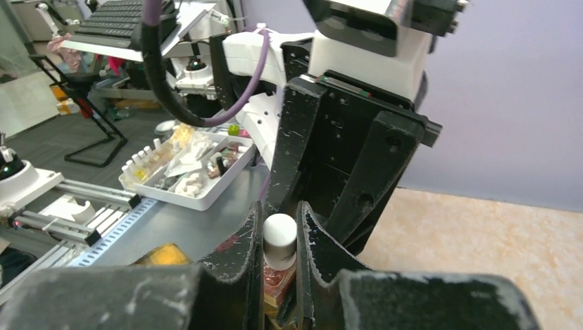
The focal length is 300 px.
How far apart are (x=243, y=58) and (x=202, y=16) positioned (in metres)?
0.216

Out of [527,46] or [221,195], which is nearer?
[527,46]

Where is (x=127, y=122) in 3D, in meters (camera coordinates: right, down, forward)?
(-1.700, -0.460, 3.058)

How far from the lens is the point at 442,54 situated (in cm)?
55.4

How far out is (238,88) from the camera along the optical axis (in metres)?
0.470

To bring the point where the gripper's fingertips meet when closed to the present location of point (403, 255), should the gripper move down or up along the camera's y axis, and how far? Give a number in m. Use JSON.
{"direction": "down", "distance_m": 0.137}

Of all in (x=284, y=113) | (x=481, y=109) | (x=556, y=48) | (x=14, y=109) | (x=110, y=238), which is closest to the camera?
(x=284, y=113)

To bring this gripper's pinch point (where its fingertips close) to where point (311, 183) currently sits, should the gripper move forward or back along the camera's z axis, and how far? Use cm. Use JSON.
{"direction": "forward", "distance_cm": 4.2}

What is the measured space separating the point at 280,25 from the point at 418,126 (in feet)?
1.858

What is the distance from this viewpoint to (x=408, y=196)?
650 millimetres

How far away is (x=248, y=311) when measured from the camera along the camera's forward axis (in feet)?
0.166

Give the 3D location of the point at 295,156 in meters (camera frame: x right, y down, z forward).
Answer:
(0.002, -0.006, 0.161)

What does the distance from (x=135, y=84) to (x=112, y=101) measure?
44.5 centimetres

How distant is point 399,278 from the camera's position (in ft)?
0.112

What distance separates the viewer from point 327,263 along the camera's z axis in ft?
0.251

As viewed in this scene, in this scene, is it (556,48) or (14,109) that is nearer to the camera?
(556,48)

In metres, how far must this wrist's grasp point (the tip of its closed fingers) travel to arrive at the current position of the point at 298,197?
0.034

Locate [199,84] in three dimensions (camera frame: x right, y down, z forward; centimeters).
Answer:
(-39.6, -35.3, 127.5)

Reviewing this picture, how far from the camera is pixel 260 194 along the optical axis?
2.282ft

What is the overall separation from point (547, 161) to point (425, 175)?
0.230 metres

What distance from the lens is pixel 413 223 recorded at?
58.6 centimetres

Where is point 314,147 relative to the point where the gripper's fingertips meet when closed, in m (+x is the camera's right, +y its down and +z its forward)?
(0.017, -0.032, 0.024)

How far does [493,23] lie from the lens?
0.499 m

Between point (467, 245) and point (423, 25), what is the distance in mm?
525

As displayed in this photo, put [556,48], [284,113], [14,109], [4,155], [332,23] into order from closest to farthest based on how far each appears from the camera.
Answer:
[332,23]
[284,113]
[556,48]
[4,155]
[14,109]

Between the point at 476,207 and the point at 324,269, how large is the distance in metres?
0.647

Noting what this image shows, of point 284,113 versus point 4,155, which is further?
point 4,155
